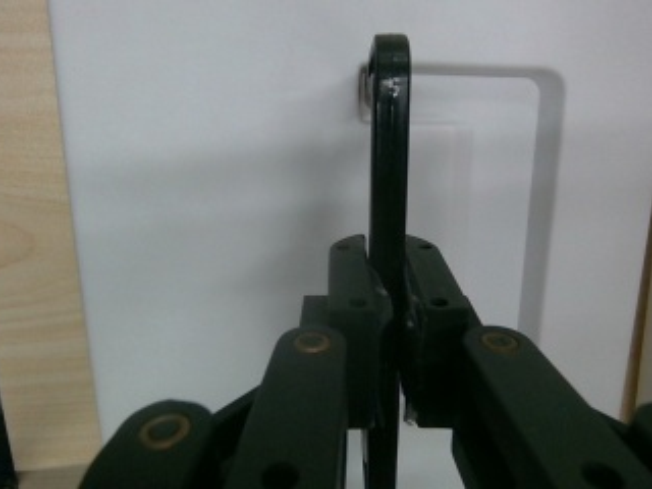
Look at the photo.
Query: What's the as-the-crow-flies distance from the surface at (176, 94) to the surface at (157, 341)?
Result: Around 9 centimeters.
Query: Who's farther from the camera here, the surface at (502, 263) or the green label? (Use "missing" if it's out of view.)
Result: missing
Query: The surface at (624, 347) — depth?
Result: Around 18 centimeters.
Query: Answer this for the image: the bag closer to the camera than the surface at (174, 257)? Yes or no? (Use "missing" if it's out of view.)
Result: missing
Query: At which pixel can you see the black handle, and how far away, in cm? (Use "missing" if it's out of view.)
Result: (390, 153), 9 centimeters
